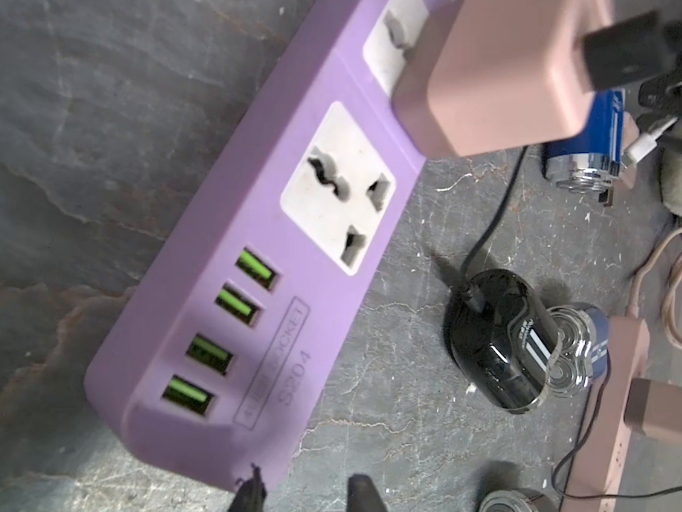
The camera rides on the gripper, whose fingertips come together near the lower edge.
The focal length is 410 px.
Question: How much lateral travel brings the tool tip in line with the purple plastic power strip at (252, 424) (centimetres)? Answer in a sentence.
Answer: The lateral move that lines the hand up with the purple plastic power strip at (252, 424) is 1.3 cm to the left.

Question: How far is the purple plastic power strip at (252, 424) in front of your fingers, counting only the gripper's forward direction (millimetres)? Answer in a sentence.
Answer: The axial distance from the jaws to the purple plastic power strip at (252, 424) is 11 mm.

